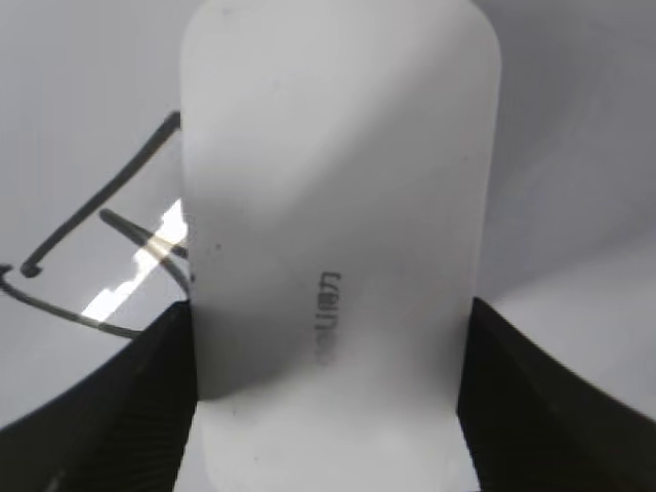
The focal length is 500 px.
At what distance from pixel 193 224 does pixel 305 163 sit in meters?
0.03

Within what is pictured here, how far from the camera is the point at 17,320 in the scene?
0.16 meters

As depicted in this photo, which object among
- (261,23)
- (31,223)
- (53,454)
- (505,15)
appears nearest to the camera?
(53,454)

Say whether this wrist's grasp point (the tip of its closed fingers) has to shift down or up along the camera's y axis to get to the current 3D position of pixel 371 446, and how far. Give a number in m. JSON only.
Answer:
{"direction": "down", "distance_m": 0.027}

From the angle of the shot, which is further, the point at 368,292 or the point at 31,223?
the point at 31,223

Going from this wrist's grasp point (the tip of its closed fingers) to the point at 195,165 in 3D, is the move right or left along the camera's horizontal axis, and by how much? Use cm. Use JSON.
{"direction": "left", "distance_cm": 2.6}

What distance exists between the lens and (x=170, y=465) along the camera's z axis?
0.10 m

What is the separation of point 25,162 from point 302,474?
0.11 meters

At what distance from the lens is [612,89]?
12.8 cm

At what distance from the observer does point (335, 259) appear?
10.6 cm

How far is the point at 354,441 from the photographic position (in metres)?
0.12

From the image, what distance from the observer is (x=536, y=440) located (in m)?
0.07

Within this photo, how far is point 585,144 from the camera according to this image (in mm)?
133

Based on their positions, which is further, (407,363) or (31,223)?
(31,223)

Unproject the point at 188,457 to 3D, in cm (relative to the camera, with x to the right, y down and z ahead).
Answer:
(-4.8, 7.8, 17.2)

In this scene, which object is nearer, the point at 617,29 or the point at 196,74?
the point at 196,74

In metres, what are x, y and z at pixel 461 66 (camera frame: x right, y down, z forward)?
(0.025, -0.031, 0.097)

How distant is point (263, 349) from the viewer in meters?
0.11

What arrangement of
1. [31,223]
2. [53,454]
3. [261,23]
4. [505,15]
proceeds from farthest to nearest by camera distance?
[31,223] > [505,15] > [261,23] > [53,454]

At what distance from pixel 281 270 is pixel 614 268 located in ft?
0.32

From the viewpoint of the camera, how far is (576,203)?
0.454ft

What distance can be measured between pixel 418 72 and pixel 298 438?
88mm

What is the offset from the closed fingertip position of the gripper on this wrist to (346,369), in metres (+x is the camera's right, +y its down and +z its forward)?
(0.005, 0.007, -0.007)

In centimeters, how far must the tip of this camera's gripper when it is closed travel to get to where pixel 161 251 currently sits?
5.6

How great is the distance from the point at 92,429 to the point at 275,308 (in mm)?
46

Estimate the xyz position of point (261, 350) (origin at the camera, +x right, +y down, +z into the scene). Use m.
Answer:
(-0.015, 0.028, 0.113)

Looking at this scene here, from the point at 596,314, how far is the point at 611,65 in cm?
7.0
